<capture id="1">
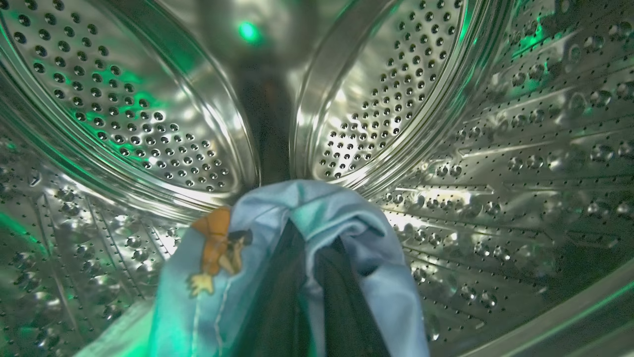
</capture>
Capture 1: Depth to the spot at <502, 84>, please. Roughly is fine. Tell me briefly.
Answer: 0.24 m, roughly.
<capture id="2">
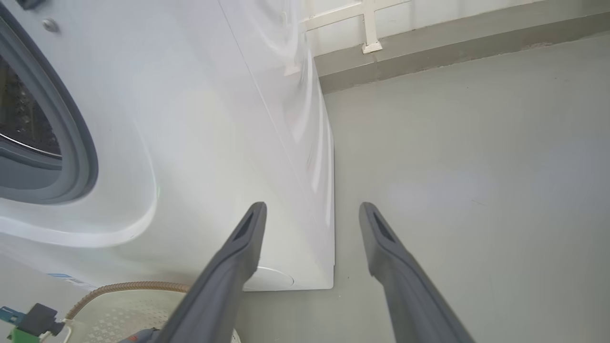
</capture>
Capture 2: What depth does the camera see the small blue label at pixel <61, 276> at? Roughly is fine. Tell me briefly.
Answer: It's 0.45 m away.
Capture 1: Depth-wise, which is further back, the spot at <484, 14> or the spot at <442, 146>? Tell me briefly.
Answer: I think the spot at <442, 146>.
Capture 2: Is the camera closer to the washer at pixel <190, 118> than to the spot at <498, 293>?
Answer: yes
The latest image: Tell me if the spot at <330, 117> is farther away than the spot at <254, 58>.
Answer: yes
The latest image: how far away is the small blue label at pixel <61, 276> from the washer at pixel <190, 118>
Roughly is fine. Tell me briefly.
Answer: It's about 0.57 m.
